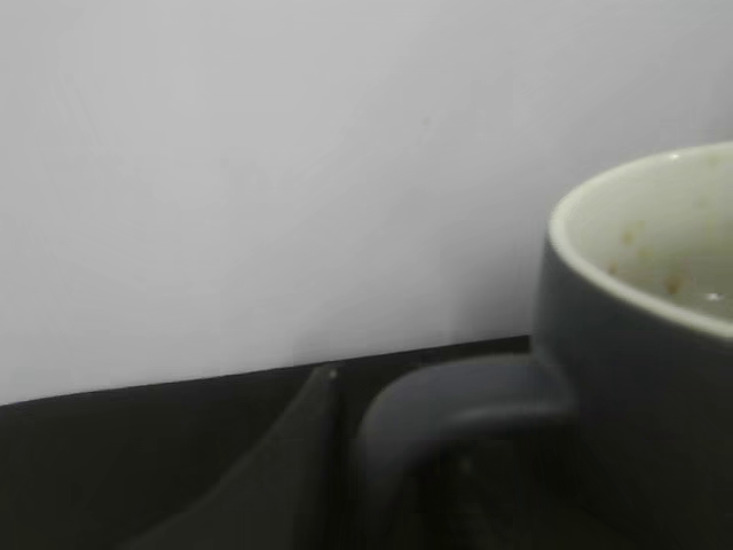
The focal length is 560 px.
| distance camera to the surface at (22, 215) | 22 centimeters |
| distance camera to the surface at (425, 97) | 20 centimeters |
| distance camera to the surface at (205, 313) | 24 centimeters |
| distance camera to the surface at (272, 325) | 24 centimeters |
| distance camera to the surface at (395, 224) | 22 centimeters |
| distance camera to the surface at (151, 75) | 20 centimeters |
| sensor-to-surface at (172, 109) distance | 21 centimeters |
